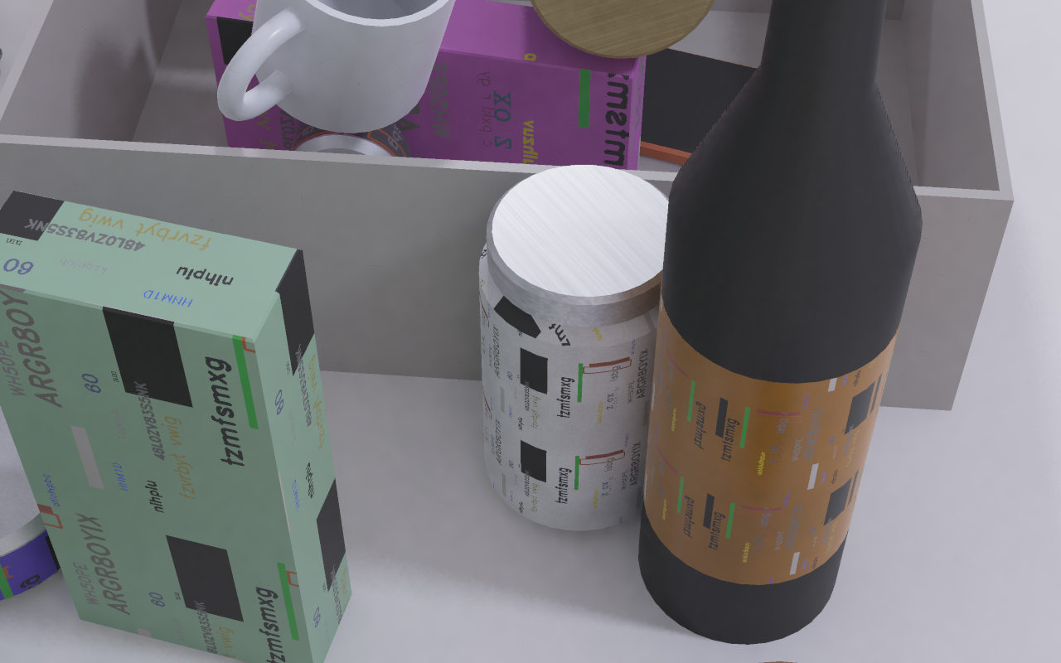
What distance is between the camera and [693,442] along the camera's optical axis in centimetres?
54.4

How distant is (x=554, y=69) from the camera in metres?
0.695

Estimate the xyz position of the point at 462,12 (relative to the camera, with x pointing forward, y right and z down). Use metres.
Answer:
(0.718, -0.029, -0.137)

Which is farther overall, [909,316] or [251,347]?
[909,316]

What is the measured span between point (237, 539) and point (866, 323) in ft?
0.705

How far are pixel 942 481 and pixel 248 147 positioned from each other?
13.50 inches

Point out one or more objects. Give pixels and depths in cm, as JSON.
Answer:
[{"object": "jar", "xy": [571, 343], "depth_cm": 56.4}, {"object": "box", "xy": [173, 428], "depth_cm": 51.1}]

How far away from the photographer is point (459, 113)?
725 mm

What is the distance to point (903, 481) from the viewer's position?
66.7 centimetres

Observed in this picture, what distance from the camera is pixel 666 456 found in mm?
565

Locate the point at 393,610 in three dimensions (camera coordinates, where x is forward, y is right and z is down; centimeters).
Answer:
(62.7, -5.1, 10.4)

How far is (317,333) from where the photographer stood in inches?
27.06

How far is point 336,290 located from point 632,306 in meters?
0.156

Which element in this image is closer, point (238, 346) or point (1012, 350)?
point (238, 346)

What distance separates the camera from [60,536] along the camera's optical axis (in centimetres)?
58.1

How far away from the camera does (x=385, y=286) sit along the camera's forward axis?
2.174ft

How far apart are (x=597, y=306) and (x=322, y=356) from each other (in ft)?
0.599

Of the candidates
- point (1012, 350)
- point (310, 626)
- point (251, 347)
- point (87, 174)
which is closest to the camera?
point (251, 347)
